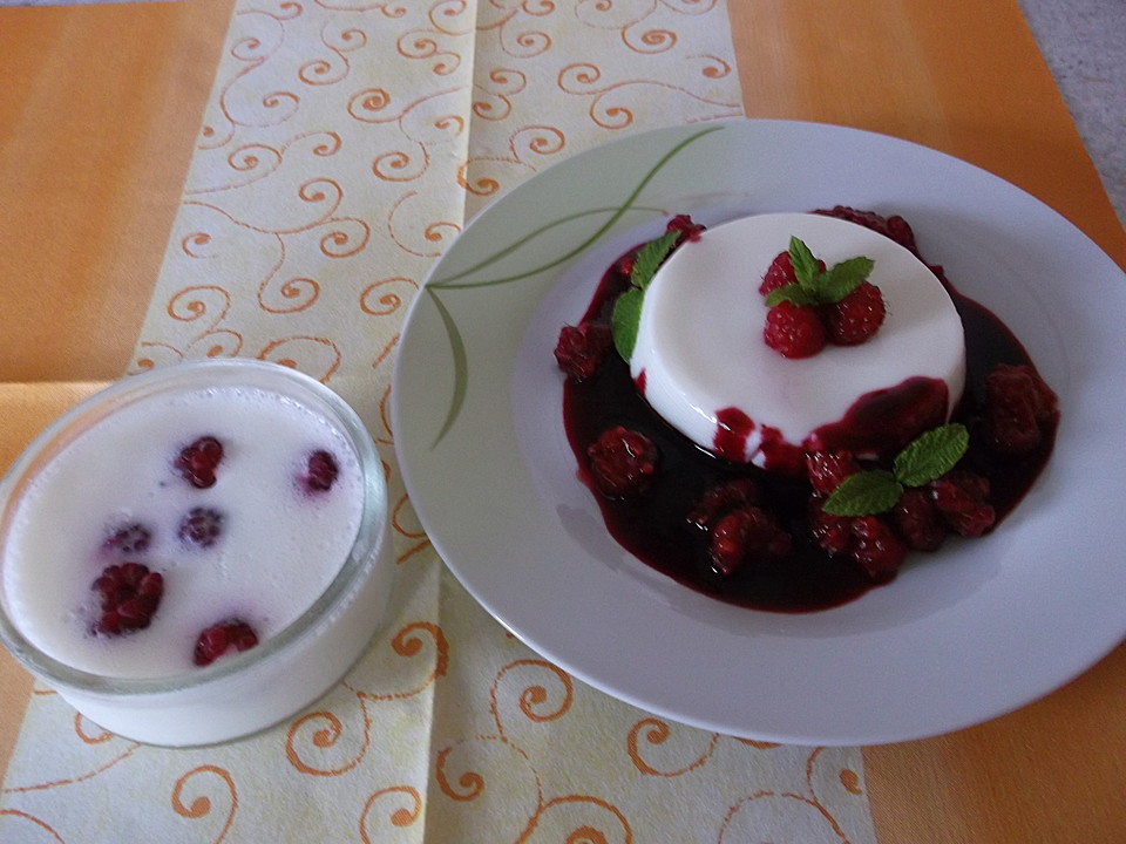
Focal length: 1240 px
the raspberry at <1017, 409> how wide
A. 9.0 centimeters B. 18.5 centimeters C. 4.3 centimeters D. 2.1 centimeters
D.
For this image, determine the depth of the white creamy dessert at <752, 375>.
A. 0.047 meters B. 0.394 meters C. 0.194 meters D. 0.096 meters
B.
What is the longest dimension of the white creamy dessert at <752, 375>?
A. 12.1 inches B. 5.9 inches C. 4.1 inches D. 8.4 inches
C.
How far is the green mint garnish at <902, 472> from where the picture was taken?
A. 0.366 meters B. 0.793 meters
A.
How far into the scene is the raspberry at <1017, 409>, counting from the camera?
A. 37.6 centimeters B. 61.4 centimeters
A.
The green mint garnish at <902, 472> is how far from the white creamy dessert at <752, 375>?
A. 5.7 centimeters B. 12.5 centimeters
A.
